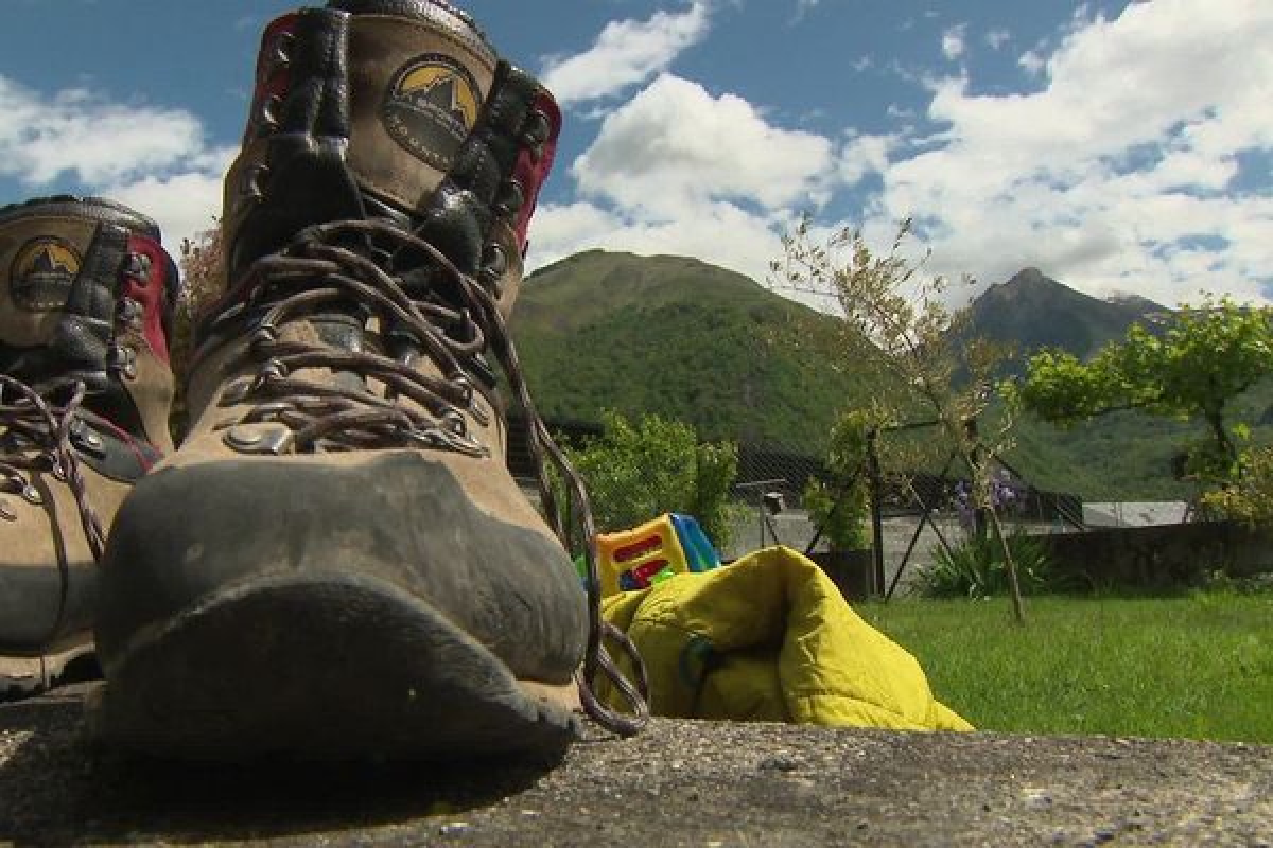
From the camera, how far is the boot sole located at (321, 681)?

The boot sole located at (321, 681) lies at roughly 0.457 m from the camera.

